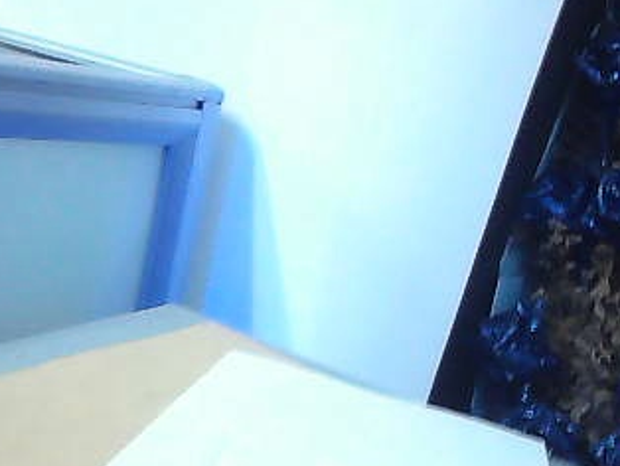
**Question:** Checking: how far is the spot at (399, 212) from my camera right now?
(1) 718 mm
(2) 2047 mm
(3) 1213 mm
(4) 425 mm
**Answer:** 1

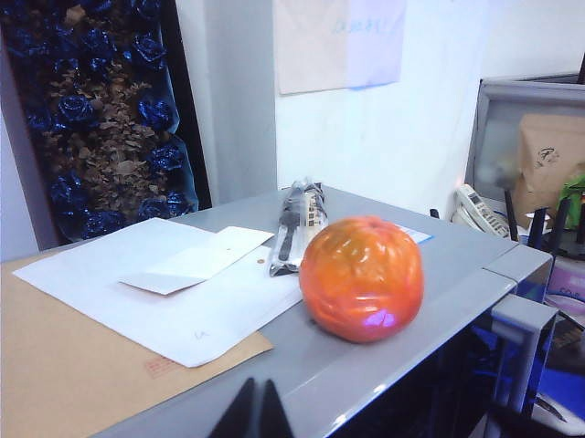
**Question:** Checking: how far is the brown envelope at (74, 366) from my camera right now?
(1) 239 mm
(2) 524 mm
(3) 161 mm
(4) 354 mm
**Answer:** 1

